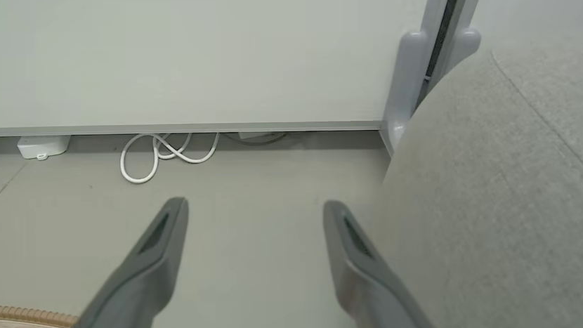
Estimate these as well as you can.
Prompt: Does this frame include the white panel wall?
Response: yes

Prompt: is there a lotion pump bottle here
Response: no

